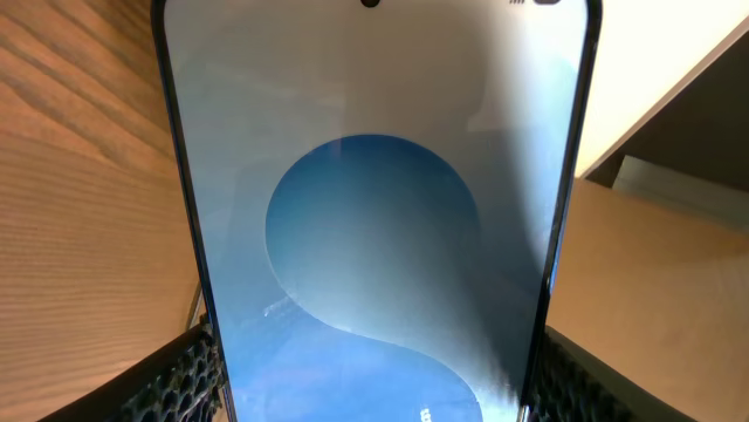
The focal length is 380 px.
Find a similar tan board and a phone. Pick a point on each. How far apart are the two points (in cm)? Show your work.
Similar tan board: pixel (651, 294), depth ≈ 75.7 cm
Phone: pixel (376, 116), depth ≈ 6.8 cm
Difference across the image ≈ 58.1 cm
Depth difference = 75.7 - 6.8 = 68.9 cm
Total distance = sqrt(difference across the image^2 + depth difference^2) = sqrt(58.1^2 + 68.9^2) = 90.1 cm
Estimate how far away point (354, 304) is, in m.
0.08
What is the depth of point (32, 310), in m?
0.23
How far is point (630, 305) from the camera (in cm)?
76.3
